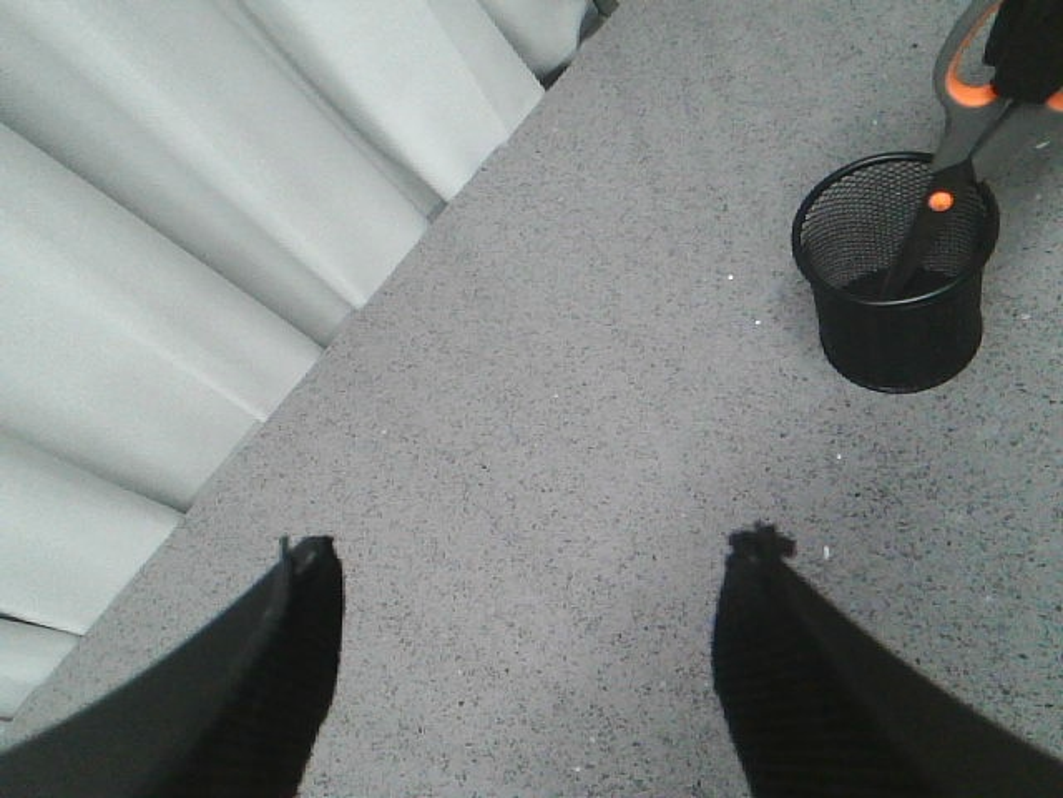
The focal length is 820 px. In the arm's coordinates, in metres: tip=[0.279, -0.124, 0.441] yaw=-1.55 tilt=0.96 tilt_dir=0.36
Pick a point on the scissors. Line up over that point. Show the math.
Scissors: pixel (994, 115)
Spot straight below the gripper: (820, 775)
Gap right in the picture ≈ 0.122 m
Gap up in the picture ≈ 0.236 m
Picture right, in the arm's axes = (cos(yaw), sin(yaw)) = (cos(-1.55), sin(-1.55)) = (0.021, -1.000)
Picture up, in the arm's axes = (-sin(yaw), cos(yaw)) = (1.000, 0.021)
Move = gap right × picture right + gap up × picture up = 0.122 × (0.021, -1.000) + 0.236 × (1.000, 0.021) = (0.239, -0.117) m
New position = tip + move = (0.279, -0.124) + (0.239, -0.117) = (0.518, -0.241) m
Length of the move = √(0.239² + (-0.117)²) = 0.266 m
Already lined up (within 0.02 m)? 0.266 ≥ 0.02, so no
